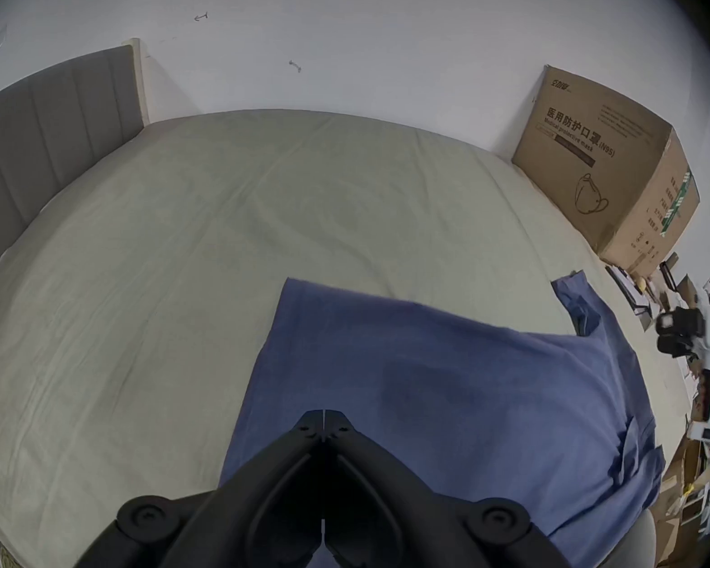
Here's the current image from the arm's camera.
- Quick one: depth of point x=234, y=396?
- 162 mm
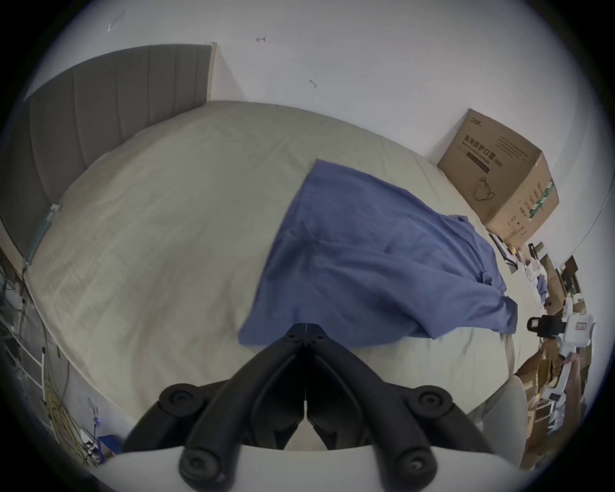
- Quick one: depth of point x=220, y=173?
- 284 mm
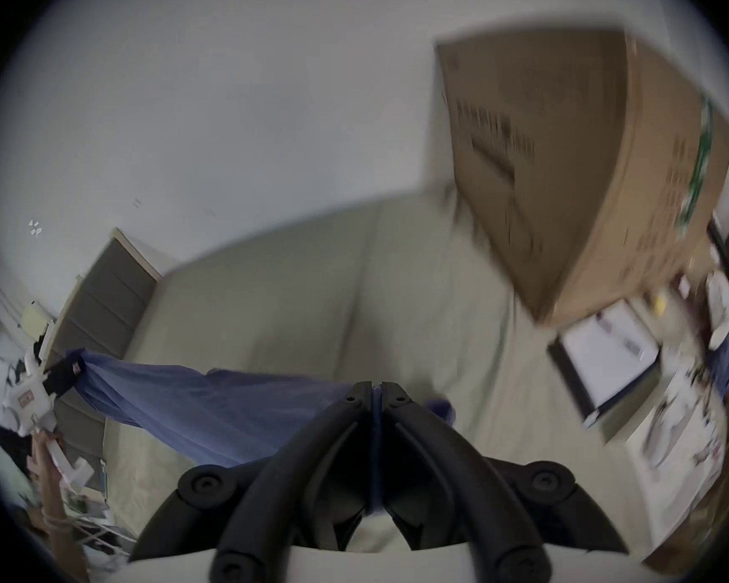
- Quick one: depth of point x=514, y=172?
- 344 mm
